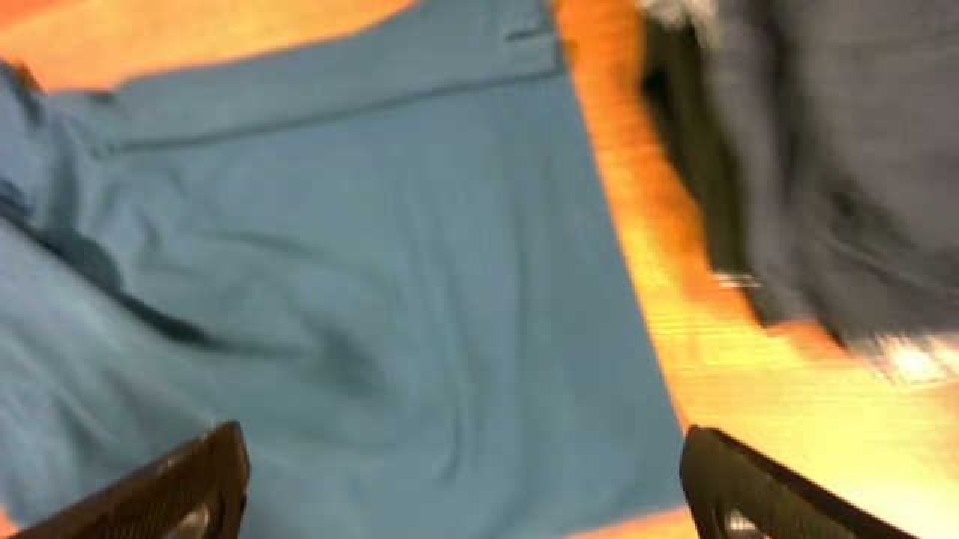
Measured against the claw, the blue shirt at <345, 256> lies left.
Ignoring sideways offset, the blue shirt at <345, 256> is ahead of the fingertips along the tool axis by 275 millimetres.
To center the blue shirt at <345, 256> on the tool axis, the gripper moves 103 millimetres left and 78 millimetres down.
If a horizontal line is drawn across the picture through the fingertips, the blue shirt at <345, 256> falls above it.
